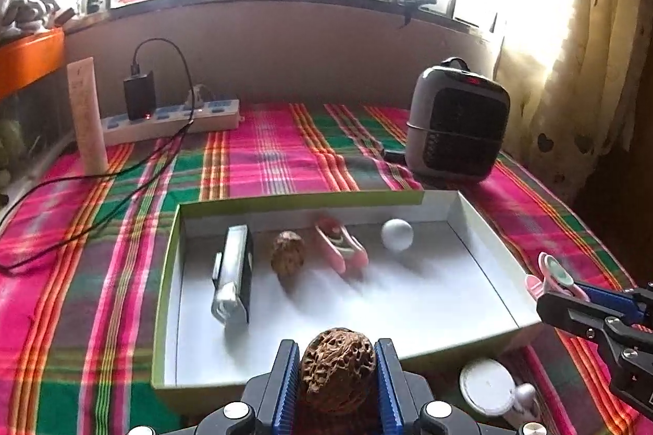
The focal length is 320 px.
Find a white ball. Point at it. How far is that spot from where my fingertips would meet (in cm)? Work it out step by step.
Where the fingertips would meet: pixel (334, 350), depth ≈ 13.1 cm
White ball: pixel (397, 234), depth ≈ 24.5 cm
Ahead = object depth - fingertip depth = 24.5 - 13.1 = 11.4 cm
Right of the fingertips ≈ 4.8 cm
Down from the fingertips ≈ -5.9 cm
Straight-line distance = √(ahead² + right² + down²) = √(11.4² + 4.8² + (-5.9)²) = 13.7 cm
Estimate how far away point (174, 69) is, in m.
0.447
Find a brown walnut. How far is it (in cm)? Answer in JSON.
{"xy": [336, 370], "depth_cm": 10.1}
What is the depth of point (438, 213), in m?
0.289
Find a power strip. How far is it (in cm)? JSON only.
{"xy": [169, 120], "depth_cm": 37.4}
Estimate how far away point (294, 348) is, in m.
0.112
